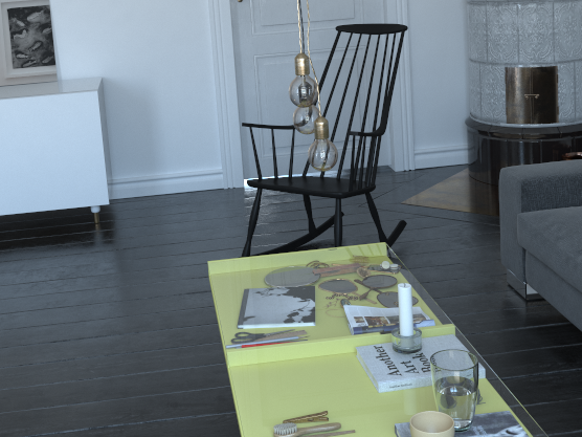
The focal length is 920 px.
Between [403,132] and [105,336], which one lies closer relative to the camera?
[105,336]

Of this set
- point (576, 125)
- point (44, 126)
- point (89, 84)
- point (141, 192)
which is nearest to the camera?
point (44, 126)

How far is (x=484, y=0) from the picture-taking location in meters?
4.95

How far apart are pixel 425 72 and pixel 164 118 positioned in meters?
1.59

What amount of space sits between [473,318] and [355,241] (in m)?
1.02

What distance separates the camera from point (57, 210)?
17.3 feet

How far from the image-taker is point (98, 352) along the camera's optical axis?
341 cm

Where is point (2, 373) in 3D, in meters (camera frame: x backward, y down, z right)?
(-3.28, 0.54, -1.02)

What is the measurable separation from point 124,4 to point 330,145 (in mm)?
3260

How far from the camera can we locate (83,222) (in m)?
5.01

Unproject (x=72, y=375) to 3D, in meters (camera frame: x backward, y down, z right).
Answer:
(-3.24, 0.54, -0.76)

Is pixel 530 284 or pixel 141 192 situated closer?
pixel 530 284

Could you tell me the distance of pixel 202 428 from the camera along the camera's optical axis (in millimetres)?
2860

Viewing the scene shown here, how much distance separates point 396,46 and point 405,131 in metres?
0.52

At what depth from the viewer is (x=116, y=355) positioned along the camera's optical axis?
3.37m

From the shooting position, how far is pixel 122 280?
162 inches

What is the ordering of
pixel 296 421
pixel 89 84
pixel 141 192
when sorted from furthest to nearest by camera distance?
1. pixel 296 421
2. pixel 89 84
3. pixel 141 192

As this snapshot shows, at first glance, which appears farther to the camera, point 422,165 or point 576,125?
point 422,165

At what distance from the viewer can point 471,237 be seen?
4397mm

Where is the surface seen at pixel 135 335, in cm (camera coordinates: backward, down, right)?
(-353, 44, -59)

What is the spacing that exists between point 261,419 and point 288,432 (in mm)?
362

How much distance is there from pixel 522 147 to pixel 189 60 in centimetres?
193

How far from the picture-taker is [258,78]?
214 inches
